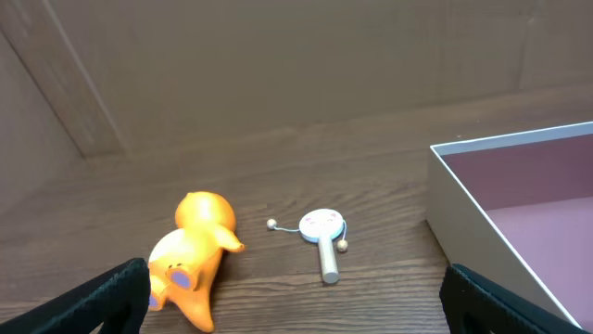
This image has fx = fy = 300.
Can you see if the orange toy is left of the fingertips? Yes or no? Yes
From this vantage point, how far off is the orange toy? 24.3 cm
